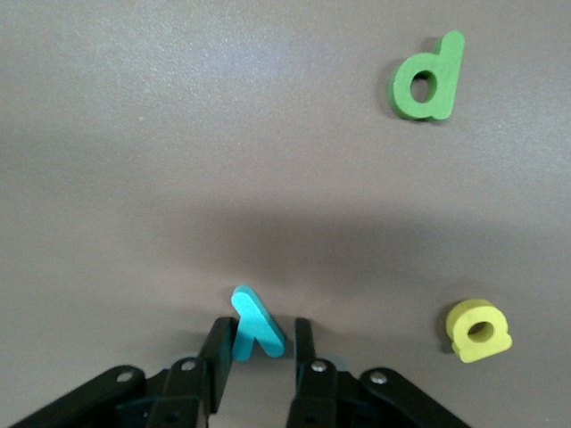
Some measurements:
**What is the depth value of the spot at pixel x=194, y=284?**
The depth at the spot at pixel x=194, y=284 is 0.153 m.

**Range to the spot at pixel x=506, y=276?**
From the look of it, the spot at pixel x=506, y=276 is 0.154 m from the camera.

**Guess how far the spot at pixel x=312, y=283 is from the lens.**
The depth of the spot at pixel x=312, y=283 is 0.154 m.

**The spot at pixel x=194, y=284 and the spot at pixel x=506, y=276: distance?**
A straight line from the spot at pixel x=194, y=284 to the spot at pixel x=506, y=276 would be 0.140 m long.

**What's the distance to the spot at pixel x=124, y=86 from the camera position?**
The z-distance from the camera to the spot at pixel x=124, y=86 is 0.138 m.

